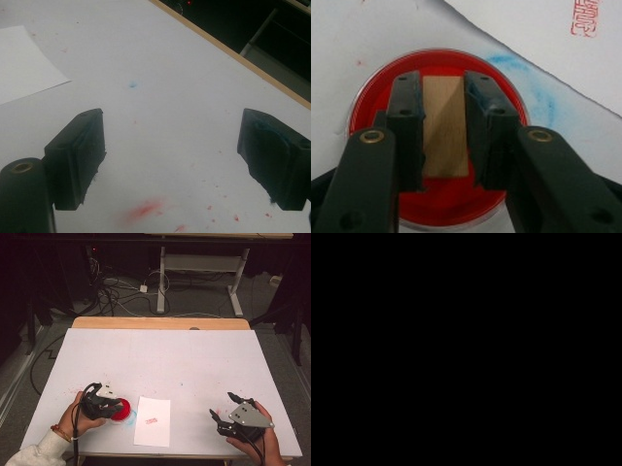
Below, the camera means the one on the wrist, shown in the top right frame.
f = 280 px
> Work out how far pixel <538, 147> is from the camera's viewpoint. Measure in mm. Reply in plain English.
It's 76 millimeters away.
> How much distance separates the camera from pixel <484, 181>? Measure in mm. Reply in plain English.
The camera is 88 millimeters from pixel <484, 181>.
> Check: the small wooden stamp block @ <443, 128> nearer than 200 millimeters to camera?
Yes
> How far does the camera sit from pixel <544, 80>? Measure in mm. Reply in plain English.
Roughly 144 millimeters.
